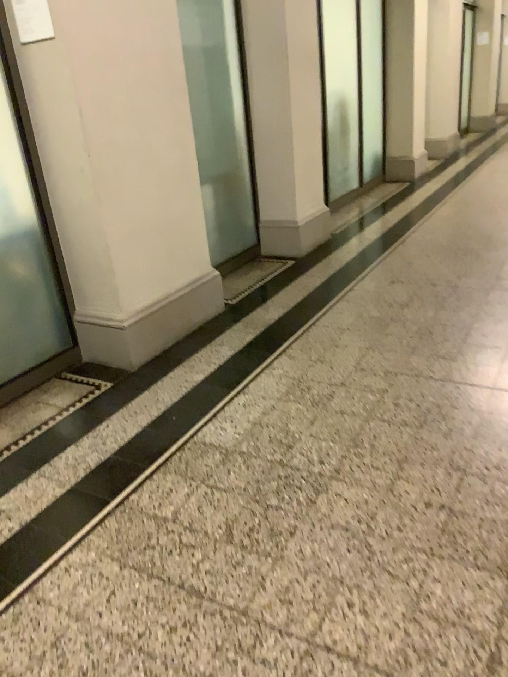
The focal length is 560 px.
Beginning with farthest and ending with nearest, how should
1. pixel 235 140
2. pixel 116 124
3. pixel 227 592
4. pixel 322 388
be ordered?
pixel 235 140 > pixel 116 124 > pixel 322 388 > pixel 227 592

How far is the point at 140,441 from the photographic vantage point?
2232 millimetres

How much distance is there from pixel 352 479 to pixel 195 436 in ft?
2.13

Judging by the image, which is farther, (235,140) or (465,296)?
(235,140)

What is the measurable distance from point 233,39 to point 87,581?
12.1 ft

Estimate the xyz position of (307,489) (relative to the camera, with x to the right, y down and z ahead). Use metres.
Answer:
(0.18, 0.53, 1.89)

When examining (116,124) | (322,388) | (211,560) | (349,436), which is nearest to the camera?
(211,560)

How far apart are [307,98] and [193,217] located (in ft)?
5.85

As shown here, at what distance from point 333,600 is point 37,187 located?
2.34m

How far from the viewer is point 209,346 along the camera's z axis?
2.99 meters

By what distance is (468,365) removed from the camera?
2537mm

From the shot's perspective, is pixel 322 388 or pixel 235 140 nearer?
pixel 322 388

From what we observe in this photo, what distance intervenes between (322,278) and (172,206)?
1.21 m

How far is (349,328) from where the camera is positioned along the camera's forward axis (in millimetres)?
3023

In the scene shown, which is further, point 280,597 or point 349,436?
point 349,436

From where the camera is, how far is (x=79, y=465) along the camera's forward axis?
213 centimetres

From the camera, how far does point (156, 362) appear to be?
2898mm

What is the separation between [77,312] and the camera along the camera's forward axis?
2.96m

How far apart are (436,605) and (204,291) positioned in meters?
2.28

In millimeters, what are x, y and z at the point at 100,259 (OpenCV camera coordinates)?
(-741, -350, 2738)

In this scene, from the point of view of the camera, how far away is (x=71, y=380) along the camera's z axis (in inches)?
110

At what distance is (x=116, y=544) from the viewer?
1739 mm

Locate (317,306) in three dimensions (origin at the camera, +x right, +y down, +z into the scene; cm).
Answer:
(38, -14, 334)
